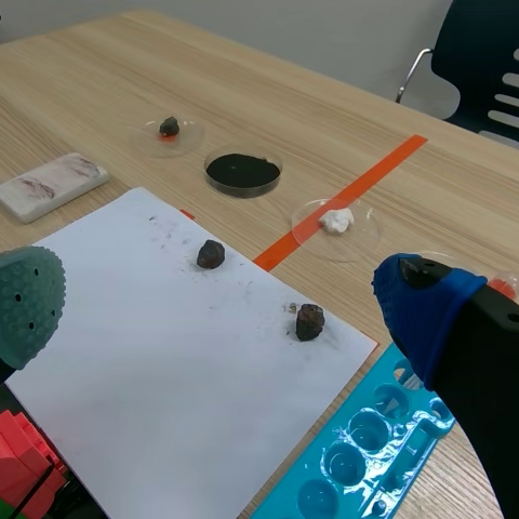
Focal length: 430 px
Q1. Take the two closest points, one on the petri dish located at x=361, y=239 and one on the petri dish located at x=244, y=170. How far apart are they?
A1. about 38 millimeters

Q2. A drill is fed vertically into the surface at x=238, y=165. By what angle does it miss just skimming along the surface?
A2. about 87°

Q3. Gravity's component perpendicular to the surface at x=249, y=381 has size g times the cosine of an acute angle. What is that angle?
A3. about 0°

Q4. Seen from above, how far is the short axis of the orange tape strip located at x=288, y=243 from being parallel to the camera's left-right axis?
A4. about 40°

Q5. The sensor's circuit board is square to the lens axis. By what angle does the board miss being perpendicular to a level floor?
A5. about 47°

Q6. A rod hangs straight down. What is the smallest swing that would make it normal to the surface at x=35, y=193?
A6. about 3°

